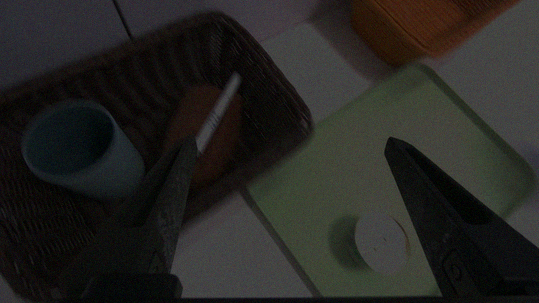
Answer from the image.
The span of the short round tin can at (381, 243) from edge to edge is 2.8 inches.
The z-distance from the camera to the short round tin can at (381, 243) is 12.5 inches.
